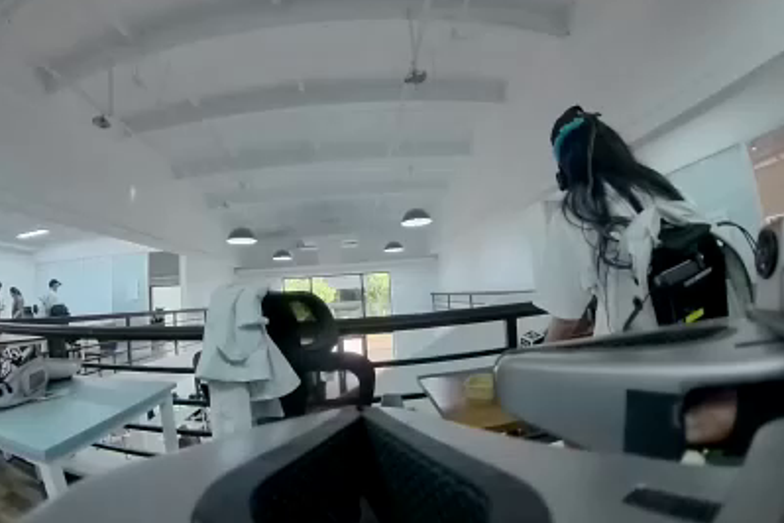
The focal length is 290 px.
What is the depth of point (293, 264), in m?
7.32
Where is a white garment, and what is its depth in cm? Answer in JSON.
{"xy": [244, 368], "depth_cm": 58.7}
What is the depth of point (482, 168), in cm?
520.6
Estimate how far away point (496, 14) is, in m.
2.41
